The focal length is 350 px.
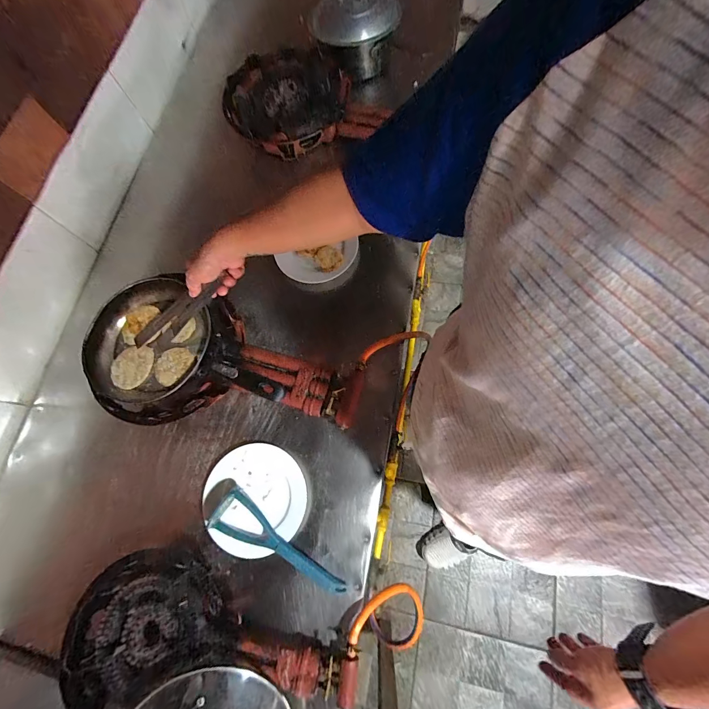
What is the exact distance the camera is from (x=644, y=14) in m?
0.138

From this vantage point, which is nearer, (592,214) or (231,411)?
(592,214)

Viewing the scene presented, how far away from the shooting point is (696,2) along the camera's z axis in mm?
128

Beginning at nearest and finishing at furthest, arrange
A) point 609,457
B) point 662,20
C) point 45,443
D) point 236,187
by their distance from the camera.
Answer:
point 662,20
point 609,457
point 45,443
point 236,187

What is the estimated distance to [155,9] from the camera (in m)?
0.939

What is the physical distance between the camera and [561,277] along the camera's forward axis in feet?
0.638

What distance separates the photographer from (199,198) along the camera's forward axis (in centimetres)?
100.2

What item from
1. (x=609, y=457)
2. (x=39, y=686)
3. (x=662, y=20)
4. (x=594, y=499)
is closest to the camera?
(x=662, y=20)

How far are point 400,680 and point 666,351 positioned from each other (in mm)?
1326

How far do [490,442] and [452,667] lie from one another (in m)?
1.167

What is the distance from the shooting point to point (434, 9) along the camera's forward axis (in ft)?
3.766

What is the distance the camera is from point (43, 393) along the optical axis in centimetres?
84.2

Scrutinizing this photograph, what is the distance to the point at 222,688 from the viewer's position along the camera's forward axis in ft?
1.721

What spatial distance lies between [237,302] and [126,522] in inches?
20.00

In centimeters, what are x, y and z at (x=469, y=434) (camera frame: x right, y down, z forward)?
(11.0, 7.7, 33.0)

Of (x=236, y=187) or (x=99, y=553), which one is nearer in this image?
(x=99, y=553)

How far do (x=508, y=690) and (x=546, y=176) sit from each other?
4.687 ft

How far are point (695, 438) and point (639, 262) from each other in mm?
88

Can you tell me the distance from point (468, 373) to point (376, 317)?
1.720ft

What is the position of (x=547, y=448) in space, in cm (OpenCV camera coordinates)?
(13.4, 6.5, 24.0)

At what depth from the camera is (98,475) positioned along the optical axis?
29.48 inches

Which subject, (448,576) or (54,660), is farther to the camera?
(448,576)

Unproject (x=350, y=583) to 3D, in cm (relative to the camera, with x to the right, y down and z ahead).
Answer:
(-0.8, 41.6, 62.6)
